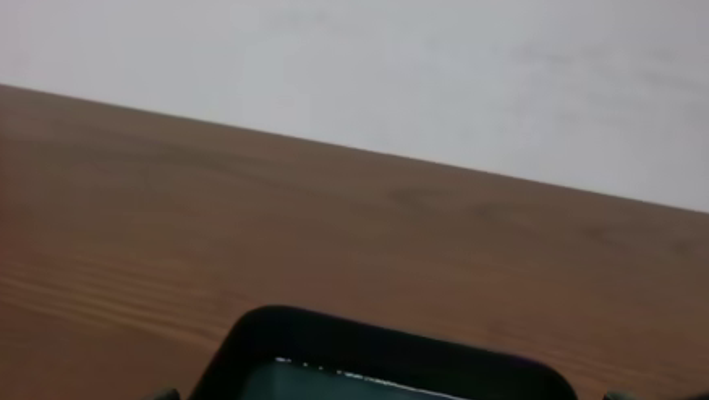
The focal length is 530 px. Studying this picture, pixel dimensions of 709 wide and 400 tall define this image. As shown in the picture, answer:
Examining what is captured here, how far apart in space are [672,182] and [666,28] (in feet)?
0.571

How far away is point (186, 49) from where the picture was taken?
0.596 metres

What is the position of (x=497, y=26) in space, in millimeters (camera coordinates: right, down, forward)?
(146, -175, 535)

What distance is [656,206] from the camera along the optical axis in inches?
23.15

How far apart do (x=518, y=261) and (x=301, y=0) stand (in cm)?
33.9

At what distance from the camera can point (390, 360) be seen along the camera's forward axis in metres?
0.297

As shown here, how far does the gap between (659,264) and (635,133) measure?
162 mm

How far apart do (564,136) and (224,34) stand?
0.386 metres

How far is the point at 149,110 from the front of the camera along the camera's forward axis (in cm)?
64.0

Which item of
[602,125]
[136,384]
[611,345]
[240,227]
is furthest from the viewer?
[602,125]

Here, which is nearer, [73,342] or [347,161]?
[73,342]

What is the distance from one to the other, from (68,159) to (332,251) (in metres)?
0.280

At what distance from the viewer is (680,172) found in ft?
1.880

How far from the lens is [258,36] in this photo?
0.577 m

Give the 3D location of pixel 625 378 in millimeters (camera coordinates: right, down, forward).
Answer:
(184, 121, 336)

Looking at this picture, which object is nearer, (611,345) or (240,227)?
(611,345)

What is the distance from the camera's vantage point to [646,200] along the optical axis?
1.950 feet

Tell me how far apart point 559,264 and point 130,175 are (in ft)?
1.318

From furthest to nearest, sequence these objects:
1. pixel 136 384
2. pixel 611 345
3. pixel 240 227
pixel 240 227
pixel 611 345
pixel 136 384

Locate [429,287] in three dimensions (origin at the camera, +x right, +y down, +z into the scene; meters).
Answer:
(0.059, 0.068, 0.404)

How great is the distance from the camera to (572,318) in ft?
1.271

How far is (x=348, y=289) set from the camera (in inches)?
15.42

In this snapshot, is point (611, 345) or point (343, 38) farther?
point (343, 38)
